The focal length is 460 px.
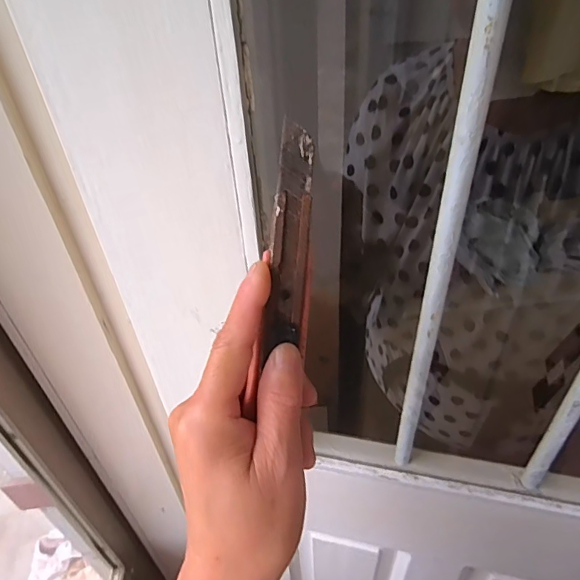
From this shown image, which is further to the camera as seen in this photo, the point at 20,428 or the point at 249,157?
the point at 20,428

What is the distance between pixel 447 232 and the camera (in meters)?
0.264

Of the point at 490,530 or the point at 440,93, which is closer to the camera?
the point at 490,530

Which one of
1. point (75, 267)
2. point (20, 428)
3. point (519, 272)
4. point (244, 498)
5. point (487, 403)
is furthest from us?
point (487, 403)

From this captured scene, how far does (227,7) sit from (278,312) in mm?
144

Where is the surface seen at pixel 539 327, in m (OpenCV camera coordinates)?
(0.285, 0.042, 0.533)

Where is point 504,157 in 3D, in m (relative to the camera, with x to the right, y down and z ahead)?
(0.230, -0.142, 0.493)

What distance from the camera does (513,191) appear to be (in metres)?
0.499

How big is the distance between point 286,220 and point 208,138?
2.39 inches

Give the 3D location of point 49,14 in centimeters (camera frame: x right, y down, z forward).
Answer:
(-11.5, -13.2, 21.3)

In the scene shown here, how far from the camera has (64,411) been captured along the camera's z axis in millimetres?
491

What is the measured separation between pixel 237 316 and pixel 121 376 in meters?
0.288

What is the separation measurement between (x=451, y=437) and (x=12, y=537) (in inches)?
57.25

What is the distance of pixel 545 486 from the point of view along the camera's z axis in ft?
1.356

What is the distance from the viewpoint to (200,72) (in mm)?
219

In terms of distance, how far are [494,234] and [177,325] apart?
1.222 feet

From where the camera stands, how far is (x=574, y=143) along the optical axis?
0.466 meters

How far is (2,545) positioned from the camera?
1437 millimetres

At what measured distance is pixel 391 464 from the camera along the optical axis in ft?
1.426

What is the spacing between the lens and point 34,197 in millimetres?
324

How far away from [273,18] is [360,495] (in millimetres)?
632

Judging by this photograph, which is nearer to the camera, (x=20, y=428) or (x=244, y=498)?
(x=244, y=498)

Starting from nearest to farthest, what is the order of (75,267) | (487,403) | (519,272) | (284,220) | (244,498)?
(244,498)
(284,220)
(75,267)
(519,272)
(487,403)
